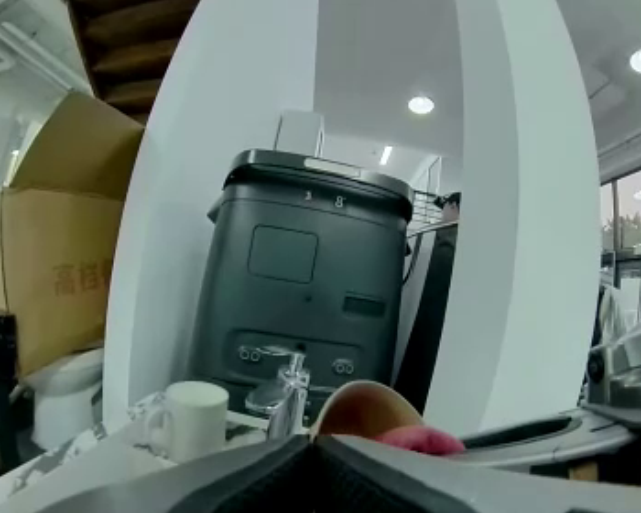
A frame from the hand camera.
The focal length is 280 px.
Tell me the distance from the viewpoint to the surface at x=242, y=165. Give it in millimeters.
660
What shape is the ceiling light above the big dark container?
Round
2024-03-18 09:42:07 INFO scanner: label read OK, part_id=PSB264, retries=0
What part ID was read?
PSB264
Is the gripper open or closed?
The gripper looks closed.
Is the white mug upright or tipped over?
Upright
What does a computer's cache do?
It keeps frequently used data close at hand so it can be accessed faster.
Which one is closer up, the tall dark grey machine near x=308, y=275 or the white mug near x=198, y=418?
white mug
